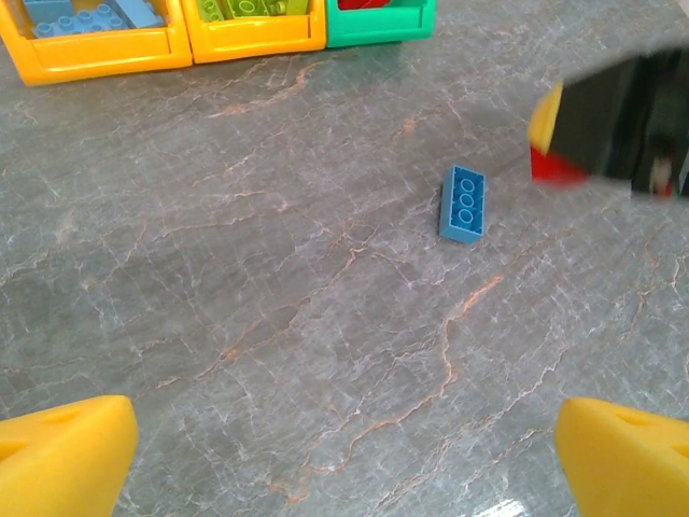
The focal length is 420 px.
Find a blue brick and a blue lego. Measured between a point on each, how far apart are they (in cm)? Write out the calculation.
Blue brick: pixel (97, 21), depth ~ 33.9 cm
Blue lego: pixel (463, 204), depth ~ 37.4 cm
Offset across the image ~ 33.7 cm
Depth offset = 37.4 - 33.9 = 3.5 cm
Straight-line distance = sqrt(offset across the image**2 + depth offset**2) = sqrt(33.7**2 + 3.5**2) = 33.9 cm
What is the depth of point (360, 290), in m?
0.333
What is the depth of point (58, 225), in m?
0.293
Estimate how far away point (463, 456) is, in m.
0.304
